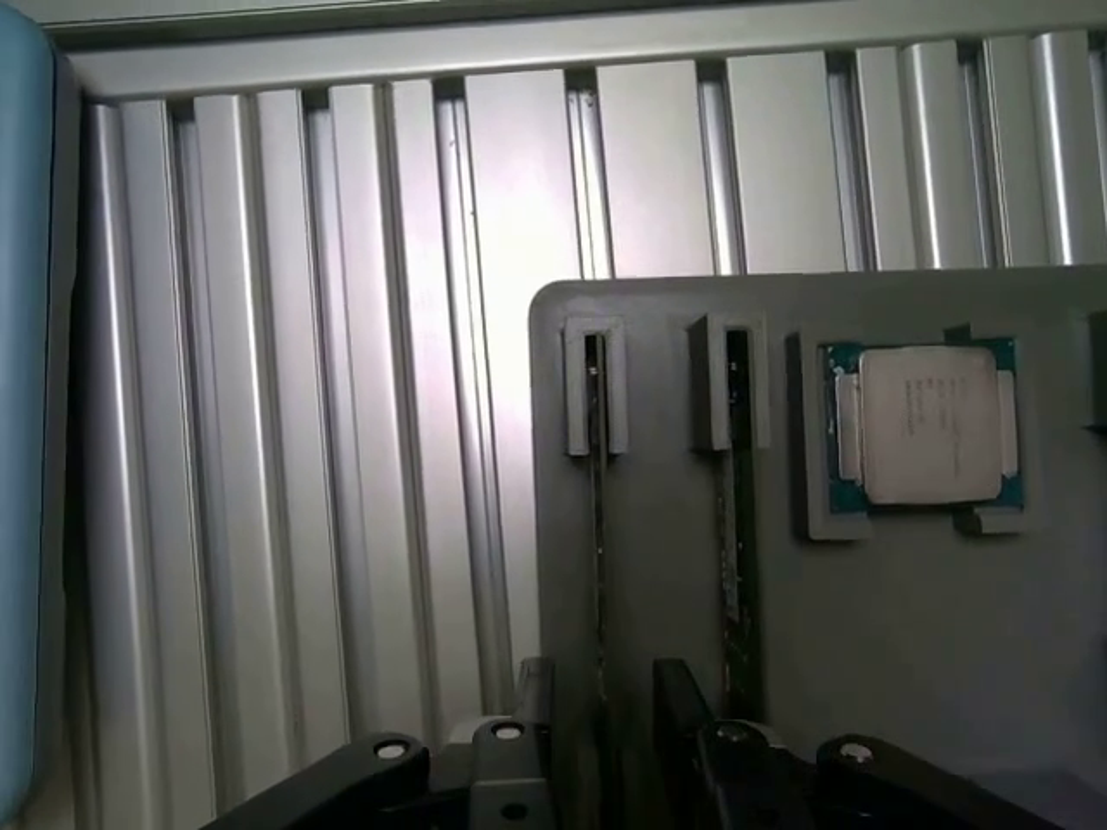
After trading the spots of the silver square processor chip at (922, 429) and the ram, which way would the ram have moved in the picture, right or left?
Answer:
right
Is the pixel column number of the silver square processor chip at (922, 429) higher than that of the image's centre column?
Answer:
yes
